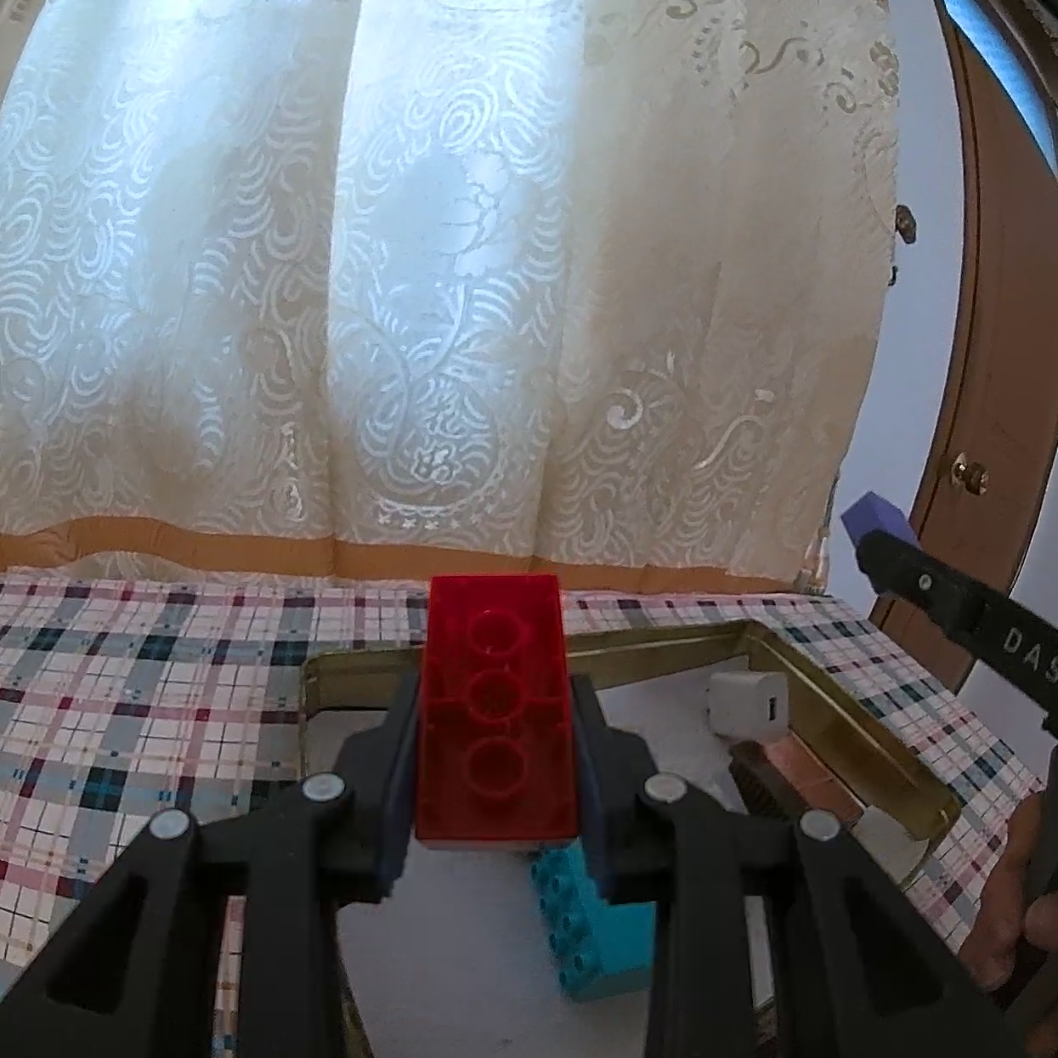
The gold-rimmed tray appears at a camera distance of 25.0 centimetres.
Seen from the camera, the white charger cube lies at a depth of 23.9 centimetres.
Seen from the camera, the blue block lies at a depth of 16.2 centimetres.
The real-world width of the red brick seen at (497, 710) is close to 3.2 centimetres.
